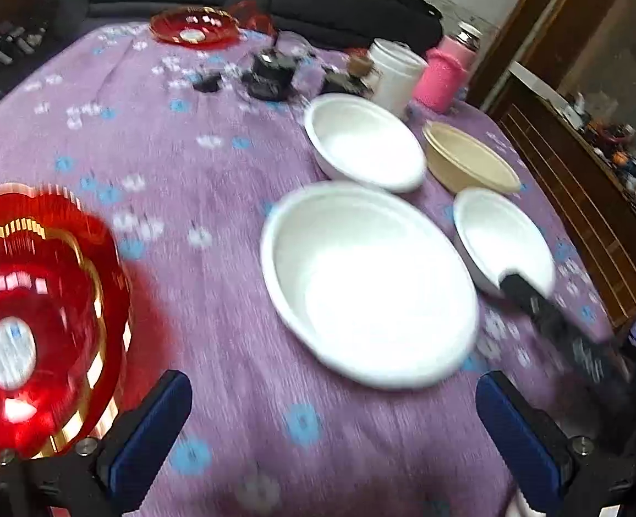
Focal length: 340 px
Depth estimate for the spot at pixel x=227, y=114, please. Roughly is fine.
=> 0.36 m.
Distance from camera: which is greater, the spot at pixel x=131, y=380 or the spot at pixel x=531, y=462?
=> The spot at pixel x=131, y=380.
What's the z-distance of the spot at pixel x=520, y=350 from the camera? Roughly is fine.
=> 0.28 m.
